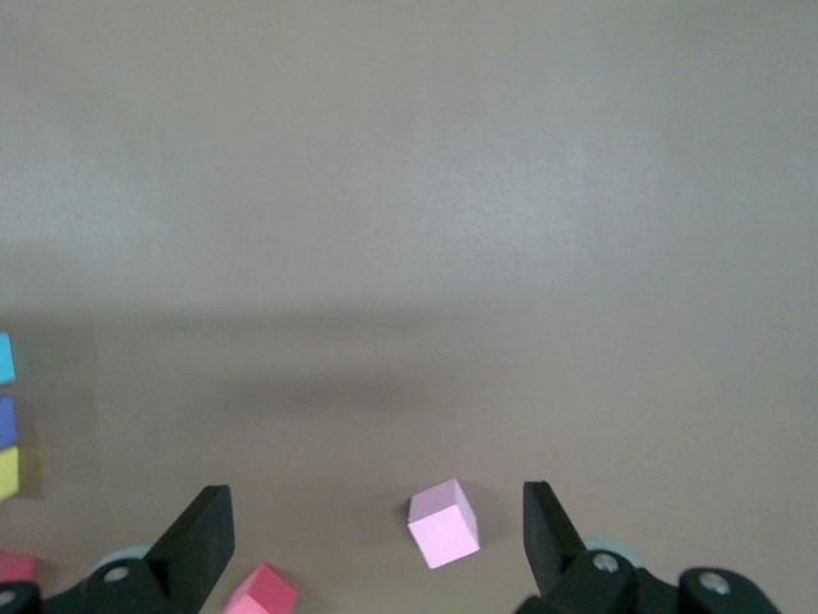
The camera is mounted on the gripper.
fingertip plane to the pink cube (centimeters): 35.6
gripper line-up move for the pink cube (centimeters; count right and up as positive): [4.7, -22.1]
